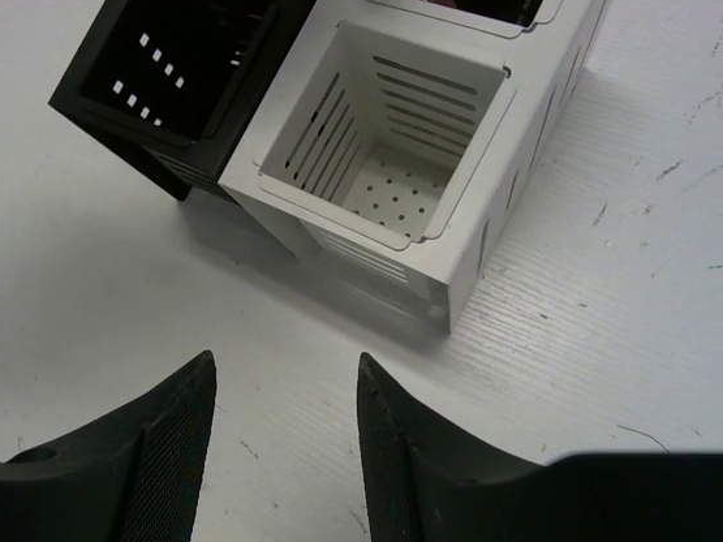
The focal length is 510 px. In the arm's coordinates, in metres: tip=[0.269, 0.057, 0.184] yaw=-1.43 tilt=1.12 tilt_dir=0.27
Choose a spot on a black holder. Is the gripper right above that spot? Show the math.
Black holder: pixel (171, 72)
Going straight down, the gripper lands at: (369, 394)
Gap right in the image ≈ -0.102 m
Gap up in the image ≈ 0.183 m
Image right, in the arm's axes = (cos(yaw), sin(yaw)) = (cos(-1.43), sin(-1.43)) = (0.140, -0.990)
Image up, in the arm's axes = (-sin(yaw), cos(yaw)) = (0.990, 0.140)
Move = gap right × image right + gap up × image up = -0.102 × (0.140, -0.990) + 0.183 × (0.990, 0.140) = (0.167, 0.127) m
Target = tip + move = (0.269, 0.057) + (0.167, 0.127) = (0.436, 0.184) m
Length of the move = √(0.167² + 0.127²) = 0.210 m
Lined up (within 0.02 m)? 0.210 ≥ 0.02, so no
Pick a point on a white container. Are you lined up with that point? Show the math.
White container: pixel (388, 150)
Going straight down, the gripper lands at: (369, 394)
Gap right in the image ≈ 0.019 m
Gap up in the image ≈ 0.145 m
Image right, in the arm's axes = (cos(yaw), sin(yaw)) = (cos(-1.43), sin(-1.43)) = (0.140, -0.990)
Image up, in the arm's axes = (-sin(yaw), cos(yaw)) = (0.990, 0.140)
Move = gap right × image right + gap up × image up = 0.019 × (0.140, -0.990) + 0.145 × (0.990, 0.140) = (0.146, 0.001) m
Target = tip + move = (0.269, 0.057) + (0.146, 0.001) = (0.415, 0.058) m
Length of the move = √(0.146² + 0.001²) = 0.146 m
Lined up (within 0.02 m)? 0.146 ≥ 0.02, so no
